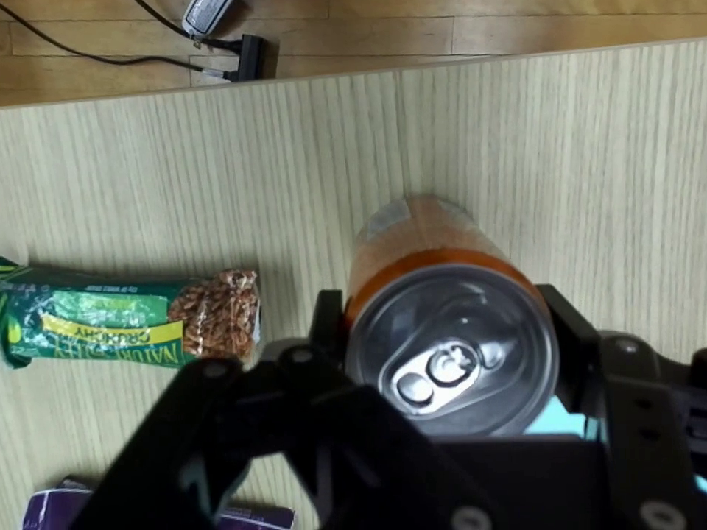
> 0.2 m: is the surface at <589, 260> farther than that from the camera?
Yep.
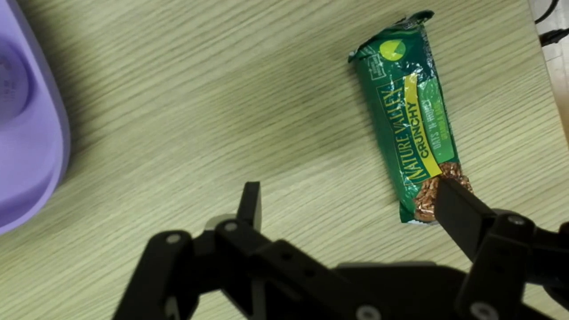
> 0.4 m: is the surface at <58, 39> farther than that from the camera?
Nope.
